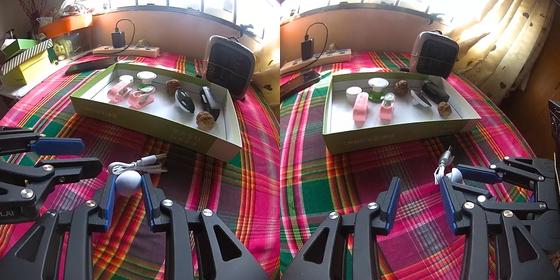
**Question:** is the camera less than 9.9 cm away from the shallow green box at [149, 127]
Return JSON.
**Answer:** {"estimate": false}

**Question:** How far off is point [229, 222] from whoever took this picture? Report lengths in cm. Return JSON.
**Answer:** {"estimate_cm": 10.1}

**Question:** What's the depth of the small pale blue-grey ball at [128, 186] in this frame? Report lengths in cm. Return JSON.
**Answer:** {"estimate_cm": 10.7}

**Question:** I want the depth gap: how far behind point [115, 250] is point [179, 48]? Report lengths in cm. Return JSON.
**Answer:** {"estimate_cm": 35.5}

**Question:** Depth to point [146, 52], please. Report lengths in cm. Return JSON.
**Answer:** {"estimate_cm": 37.9}

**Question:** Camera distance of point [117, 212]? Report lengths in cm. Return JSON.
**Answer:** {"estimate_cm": 11.4}

